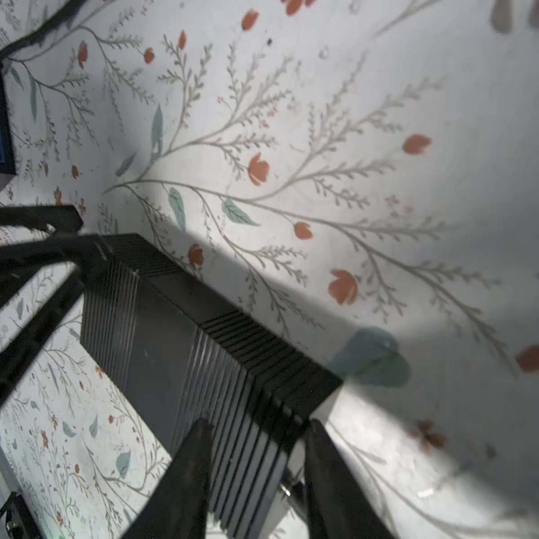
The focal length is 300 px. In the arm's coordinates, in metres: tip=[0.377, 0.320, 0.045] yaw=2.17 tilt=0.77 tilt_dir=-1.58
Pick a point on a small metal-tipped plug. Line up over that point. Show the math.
Small metal-tipped plug: at (288, 488)
Spot straight below the gripper: (253, 436)
Offset right in the picture ≈ 0.023 m
Offset up in the picture ≈ 0.006 m, after correcting for the viewing angle (in raw pixels, the point is below the landing spot)
Picture right, in the arm's axes = (cos(yaw), sin(yaw)) = (cos(2.17), sin(2.17)) = (-0.564, 0.826)
Picture up, in the arm's axes = (-sin(yaw), cos(yaw)) = (-0.826, -0.564)
Move = offset right × picture right + offset up × picture up = 0.023 × (-0.564, 0.826) + 0.006 × (-0.826, -0.564) = (-0.018, 0.016) m
New position = tip + move = (0.377, 0.320) + (-0.018, 0.016) = (0.359, 0.336) m
Distance to move = √((-0.018)² + 0.016²) = 0.024 m
Lined up to begin with (within 0.02 m)? 0.024 ≥ 0.02, so no
